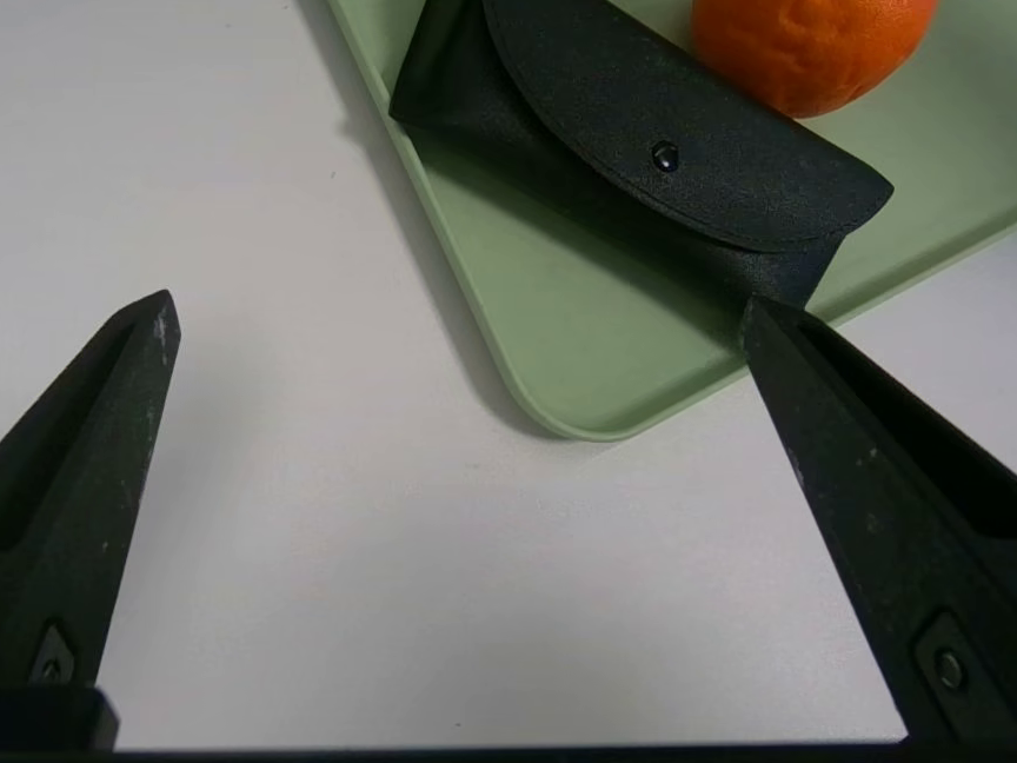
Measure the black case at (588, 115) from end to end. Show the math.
Actual size: about 15.9 cm
Edges: (423, 8), (826, 269)
Apparent size = sqrt((826 - 423)^2 + (269 - 8)^2) = 480 px
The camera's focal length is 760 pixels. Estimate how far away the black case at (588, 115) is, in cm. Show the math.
Depth = focal length * actual size / apparent size = 760 * 15.9 / 480 = 25.2 cm
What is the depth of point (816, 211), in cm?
24.8
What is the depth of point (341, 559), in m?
0.227
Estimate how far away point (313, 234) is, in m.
0.245
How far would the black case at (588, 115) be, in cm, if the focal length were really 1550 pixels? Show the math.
Depth = focal length * actual size / apparent size = 1550 * 15.9 / 480 = 51.3 cm
